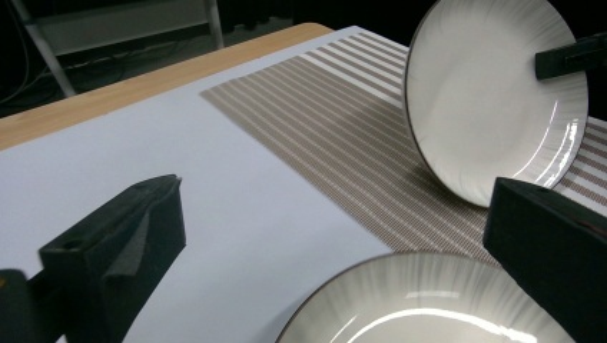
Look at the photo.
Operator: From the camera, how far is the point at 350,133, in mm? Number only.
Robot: 313
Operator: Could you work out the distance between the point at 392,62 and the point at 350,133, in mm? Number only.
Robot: 173
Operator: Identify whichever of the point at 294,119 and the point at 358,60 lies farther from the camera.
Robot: point at 358,60
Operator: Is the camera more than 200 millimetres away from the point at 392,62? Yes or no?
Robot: yes
